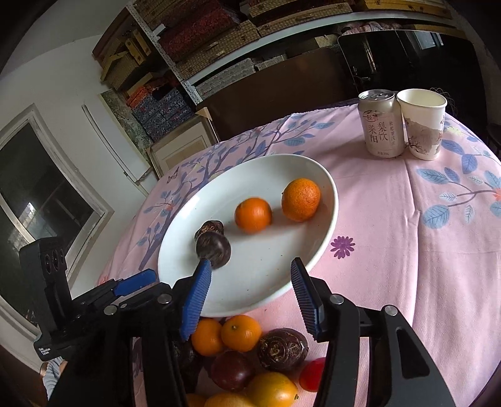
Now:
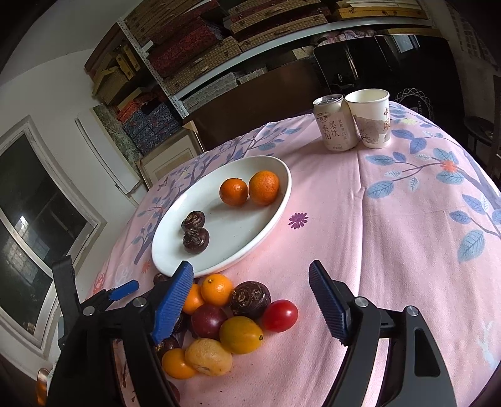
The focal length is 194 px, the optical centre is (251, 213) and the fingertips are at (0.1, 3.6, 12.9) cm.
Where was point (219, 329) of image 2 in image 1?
[246, 385]
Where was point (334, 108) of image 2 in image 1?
[386, 107]
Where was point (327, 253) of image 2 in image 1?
[379, 297]
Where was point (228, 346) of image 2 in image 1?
[257, 402]
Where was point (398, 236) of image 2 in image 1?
[454, 281]
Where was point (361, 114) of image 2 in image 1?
[417, 119]
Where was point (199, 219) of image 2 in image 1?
[217, 232]
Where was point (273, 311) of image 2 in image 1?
[313, 370]
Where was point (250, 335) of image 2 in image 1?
[283, 393]
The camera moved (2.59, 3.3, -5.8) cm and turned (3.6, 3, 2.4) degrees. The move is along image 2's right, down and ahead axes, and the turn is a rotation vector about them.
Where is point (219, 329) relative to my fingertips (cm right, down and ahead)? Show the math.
In image 1: (246, 385)
Lens distortion: too large to triangulate
Depth by eye: about 15.5 cm
Right of the camera: about -3.0 cm
Down from the camera: about 10.7 cm
From the fingertips = (right, down, depth) - fingertips = (-3.0, 10.7, 15.5) - (0.1, 3.6, 12.9) = (-3.1, 7.1, 2.6) cm
Is that point where the fingertips would close? no
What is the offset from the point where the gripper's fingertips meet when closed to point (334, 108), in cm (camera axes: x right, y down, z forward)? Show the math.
In image 1: (386, 107)
Lens distortion: too large to triangulate
Depth by eye: about 24.5 cm
Right of the camera: about 12.8 cm
Down from the camera: about -16.2 cm
From the fingertips = (right, down, depth) - fingertips = (12.8, -16.2, 24.5) - (0.1, 3.6, 12.9) = (12.7, -19.8, 11.6) cm
Is that point where the fingertips would close? no
